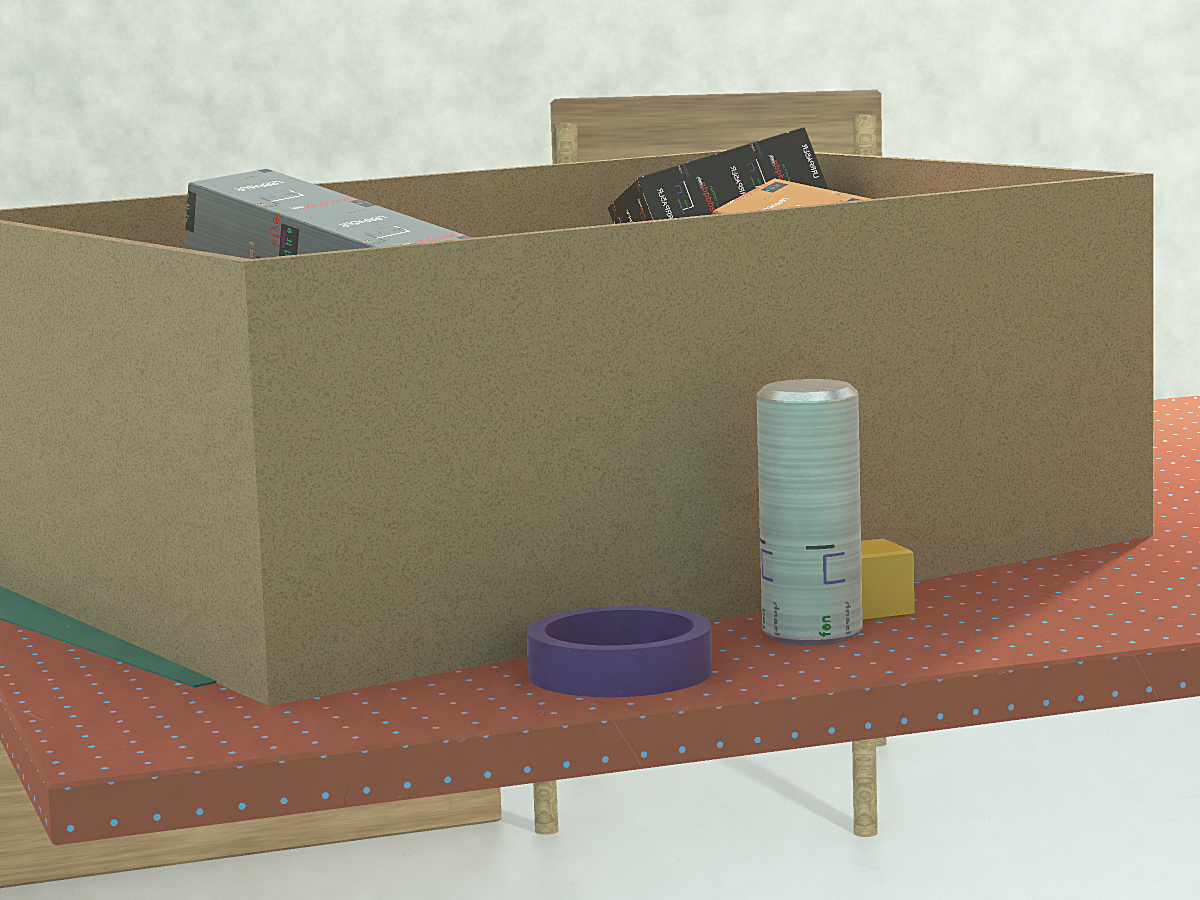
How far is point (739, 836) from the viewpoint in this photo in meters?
3.329

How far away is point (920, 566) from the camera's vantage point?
161.5cm

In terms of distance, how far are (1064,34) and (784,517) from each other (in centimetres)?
280.6

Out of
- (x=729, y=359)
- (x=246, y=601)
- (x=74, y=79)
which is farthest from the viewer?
(x=74, y=79)

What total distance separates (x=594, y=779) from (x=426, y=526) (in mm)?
2185

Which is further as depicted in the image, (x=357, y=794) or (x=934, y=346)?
(x=934, y=346)

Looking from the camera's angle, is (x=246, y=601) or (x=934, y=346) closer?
(x=246, y=601)

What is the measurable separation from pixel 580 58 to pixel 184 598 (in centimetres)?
285.2

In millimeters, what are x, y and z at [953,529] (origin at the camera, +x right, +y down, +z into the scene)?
(204, 46, 1625)

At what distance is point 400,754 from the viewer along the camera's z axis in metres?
1.320

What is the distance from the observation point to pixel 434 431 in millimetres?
1424

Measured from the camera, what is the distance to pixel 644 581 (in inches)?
59.37

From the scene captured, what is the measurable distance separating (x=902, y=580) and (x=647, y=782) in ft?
6.772

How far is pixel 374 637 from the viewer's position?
4.657 ft

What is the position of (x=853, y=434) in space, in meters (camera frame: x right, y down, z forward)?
(0.131, -0.008, 1.463)

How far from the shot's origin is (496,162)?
4.271 meters

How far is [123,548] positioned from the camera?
1518 millimetres

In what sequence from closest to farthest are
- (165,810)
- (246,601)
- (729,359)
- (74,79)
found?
(165,810) → (246,601) → (729,359) → (74,79)

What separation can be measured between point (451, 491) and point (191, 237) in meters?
0.334

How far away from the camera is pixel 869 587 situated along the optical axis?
1520 mm

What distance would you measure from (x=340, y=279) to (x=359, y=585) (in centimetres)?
15.4

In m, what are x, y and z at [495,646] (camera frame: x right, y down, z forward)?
(-0.054, 0.102, 1.460)

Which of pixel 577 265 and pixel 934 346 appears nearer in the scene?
pixel 577 265
